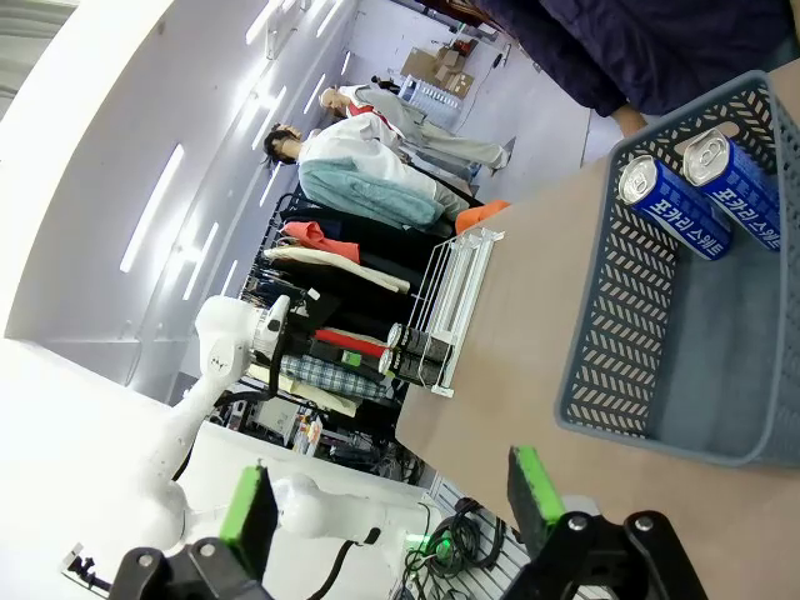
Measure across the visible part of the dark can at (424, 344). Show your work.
Actual span ≈ 13.5 cm
Endpoints: (389, 334), (448, 352)
Span in the image = √((448 − 389)² + (352 − 334)²) = 62 px
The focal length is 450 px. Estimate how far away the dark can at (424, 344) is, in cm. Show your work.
Depth = focal length × actual span ÷ span in the image = 450 × 13.5 ÷ 62 = 98.0 cm
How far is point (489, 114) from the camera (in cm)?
471.5
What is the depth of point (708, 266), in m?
0.406
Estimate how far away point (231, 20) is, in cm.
311.8
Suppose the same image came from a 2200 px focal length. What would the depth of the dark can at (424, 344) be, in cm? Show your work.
Depth = focal length × actual span ÷ span in the image = 2200 × 13.5 ÷ 62 = 479.0 cm
